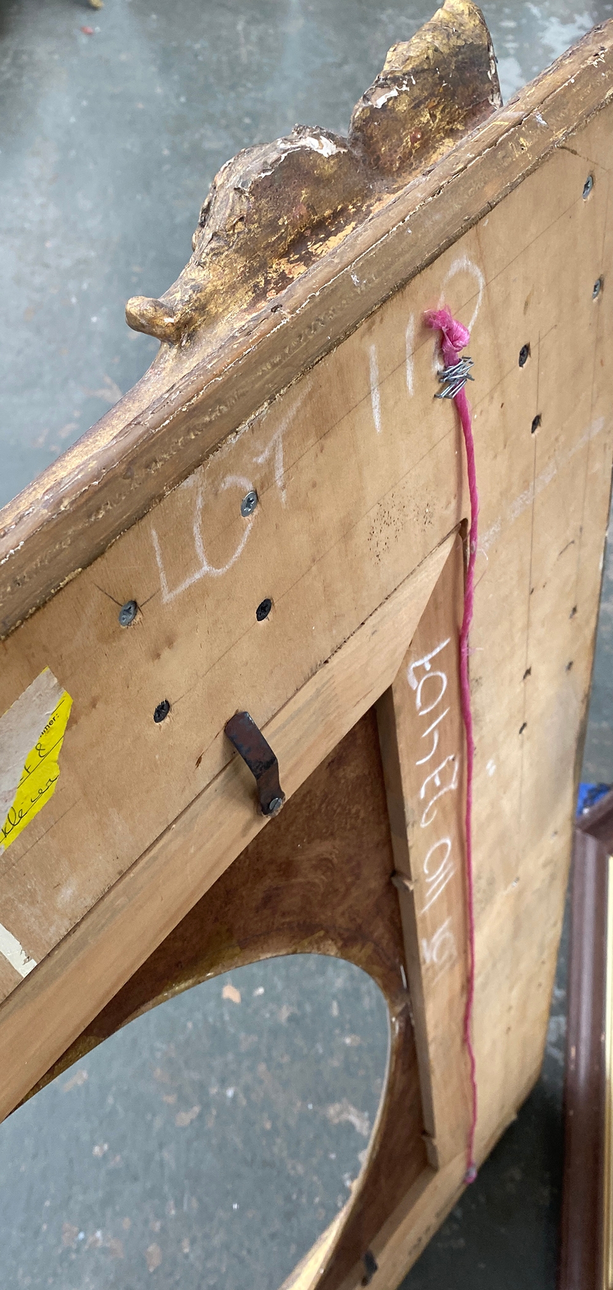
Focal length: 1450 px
- Is the separation between the surface at [67, 837] and the camera under 200 cm? Write 1 for yes and 0 for no.
- 1
- Looking at this photo, what's the depth of the surface at [21, 768]?
- about 84.0 cm
- I'd like the distance from the camera to the pink string.
- about 102.7 cm
